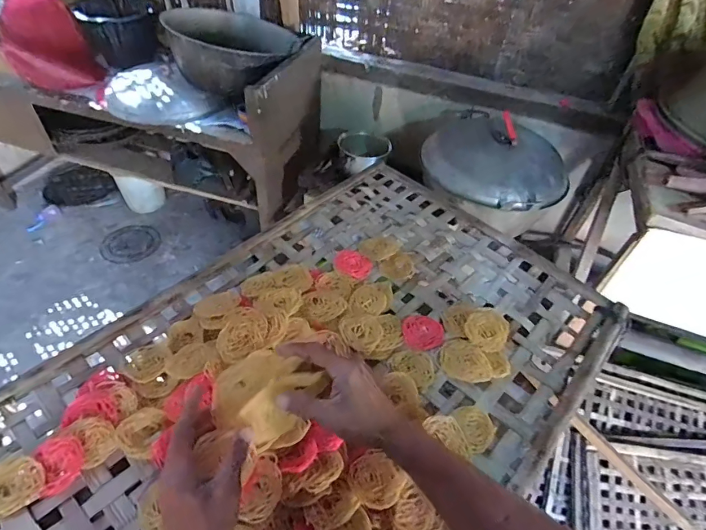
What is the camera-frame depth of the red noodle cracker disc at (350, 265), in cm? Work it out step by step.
Edge pixels: (334, 256), (371, 271)
Actual size across the line of sight ≈ 7.6 cm
Size in pixels = √((371 - 334)² + (271 - 256)²) = 40 px
Focal length ≈ 420 px
Depth = focal length × actual size / size in pixels = 420 × 7.6 / 40 = 79.8 cm
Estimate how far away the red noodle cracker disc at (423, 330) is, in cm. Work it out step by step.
Edge pixels: (402, 332), (444, 332)
Actual size across the line of sight ≈ 7.1 cm
Size in pixels = 444 - 402 = 42 px
Depth = focal length × actual size / size in pixels = 420 × 7.1 / 42 = 71.0 cm
